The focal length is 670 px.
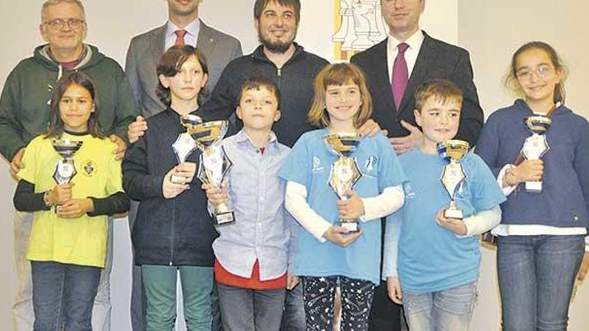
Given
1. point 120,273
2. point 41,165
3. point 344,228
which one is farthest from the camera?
point 120,273

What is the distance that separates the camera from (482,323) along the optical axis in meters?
5.00

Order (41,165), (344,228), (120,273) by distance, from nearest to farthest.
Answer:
1. (344,228)
2. (41,165)
3. (120,273)

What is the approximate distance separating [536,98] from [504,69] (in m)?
1.66

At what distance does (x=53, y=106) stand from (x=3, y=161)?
5.35ft

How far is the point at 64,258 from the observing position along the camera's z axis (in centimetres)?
332

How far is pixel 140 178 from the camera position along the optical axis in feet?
10.5

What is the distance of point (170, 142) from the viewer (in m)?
3.30

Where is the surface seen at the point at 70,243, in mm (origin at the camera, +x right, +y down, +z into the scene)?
(-1127, 395, 3363)

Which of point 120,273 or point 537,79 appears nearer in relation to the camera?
point 537,79

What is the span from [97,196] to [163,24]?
1917mm

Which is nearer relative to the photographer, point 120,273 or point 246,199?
point 246,199

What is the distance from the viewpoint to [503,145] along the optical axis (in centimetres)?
340

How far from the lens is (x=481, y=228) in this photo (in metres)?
3.10

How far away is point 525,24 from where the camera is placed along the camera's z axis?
489 cm

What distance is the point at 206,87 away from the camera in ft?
12.4

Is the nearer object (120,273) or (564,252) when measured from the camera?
(564,252)

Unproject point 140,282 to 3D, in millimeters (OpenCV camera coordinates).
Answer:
(-924, 703, 3999)

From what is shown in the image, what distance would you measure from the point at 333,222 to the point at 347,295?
337 mm

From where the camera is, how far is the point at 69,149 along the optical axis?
3.32m

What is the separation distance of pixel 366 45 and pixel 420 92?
1.36 metres

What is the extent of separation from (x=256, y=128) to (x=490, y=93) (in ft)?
8.09

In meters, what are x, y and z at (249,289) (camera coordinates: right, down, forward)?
(-0.21, 0.58, 3.15)
